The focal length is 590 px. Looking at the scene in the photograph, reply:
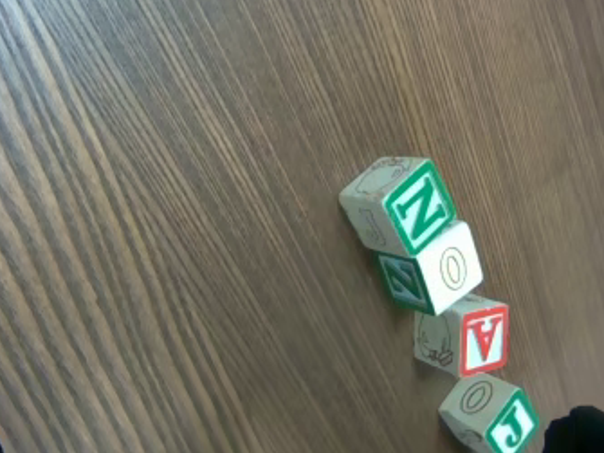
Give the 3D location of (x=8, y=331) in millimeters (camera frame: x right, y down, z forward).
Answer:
(-97, 34, 189)

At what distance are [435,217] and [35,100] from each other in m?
0.153

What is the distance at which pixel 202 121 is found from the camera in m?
0.214

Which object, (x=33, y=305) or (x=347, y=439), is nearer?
(x=33, y=305)

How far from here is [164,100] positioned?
8.11 inches

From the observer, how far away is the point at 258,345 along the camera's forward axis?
238 mm

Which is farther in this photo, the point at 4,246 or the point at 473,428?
the point at 473,428

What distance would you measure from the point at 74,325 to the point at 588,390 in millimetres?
307

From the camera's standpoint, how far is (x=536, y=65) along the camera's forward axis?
0.302 metres

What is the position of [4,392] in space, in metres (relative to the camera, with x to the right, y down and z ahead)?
(-0.099, 0.055, 0.190)

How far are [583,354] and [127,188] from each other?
0.943 feet

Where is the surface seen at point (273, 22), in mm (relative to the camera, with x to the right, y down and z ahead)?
(-11, -78, 224)

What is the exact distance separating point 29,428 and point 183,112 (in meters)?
0.122

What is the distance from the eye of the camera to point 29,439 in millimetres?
196

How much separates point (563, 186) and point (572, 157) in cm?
1.7

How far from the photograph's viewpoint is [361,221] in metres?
0.245

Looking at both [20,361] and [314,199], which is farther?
[314,199]

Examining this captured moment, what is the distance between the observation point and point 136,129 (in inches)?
7.95

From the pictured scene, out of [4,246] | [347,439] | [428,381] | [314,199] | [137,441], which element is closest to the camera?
[4,246]

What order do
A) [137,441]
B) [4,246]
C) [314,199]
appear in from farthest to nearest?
[314,199], [137,441], [4,246]

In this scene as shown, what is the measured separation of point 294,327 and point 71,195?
0.343ft

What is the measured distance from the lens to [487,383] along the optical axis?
0.939ft

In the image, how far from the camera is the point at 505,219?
0.998 ft
